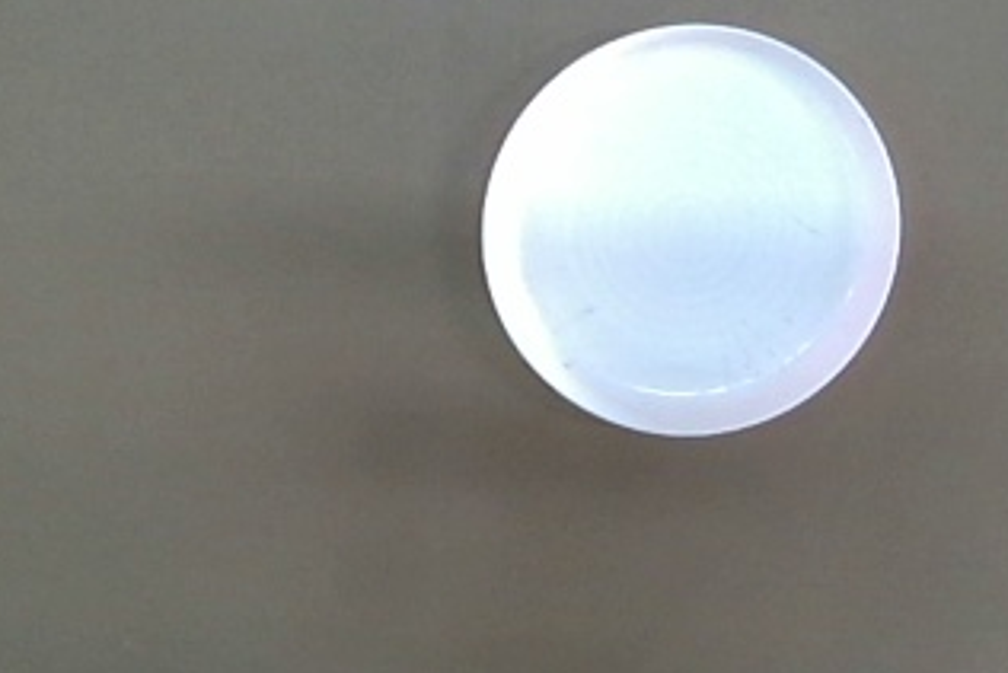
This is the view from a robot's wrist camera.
Input: If someone blew on the pale pink plate located at (693,234) from the side facing away from the middle of the photo, which way would it drift in the image, right or left?
Output: left
Input: Would the part of the pale pink plate located at (693,234) be in the half of this photo touching the neighbouring image if the neighbour went on the left?
Output: no
